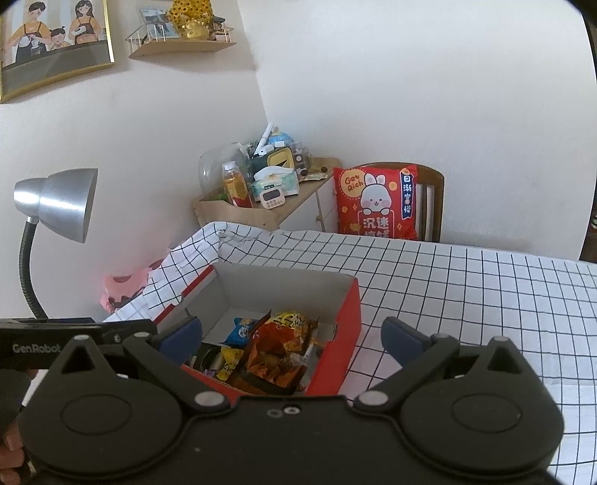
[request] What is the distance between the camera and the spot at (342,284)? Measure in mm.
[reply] around 399 millimetres
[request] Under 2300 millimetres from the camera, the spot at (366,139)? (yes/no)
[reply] yes
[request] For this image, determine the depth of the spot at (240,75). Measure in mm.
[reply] around 1046 millimetres
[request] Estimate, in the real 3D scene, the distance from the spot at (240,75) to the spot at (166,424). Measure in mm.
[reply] around 1320 millimetres
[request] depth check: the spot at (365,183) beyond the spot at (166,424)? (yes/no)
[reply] yes
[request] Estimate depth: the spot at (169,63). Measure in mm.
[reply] around 733 millimetres
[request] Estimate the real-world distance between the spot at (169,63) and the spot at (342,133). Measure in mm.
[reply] around 775 millimetres
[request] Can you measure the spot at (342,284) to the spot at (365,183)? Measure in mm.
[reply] around 777 millimetres
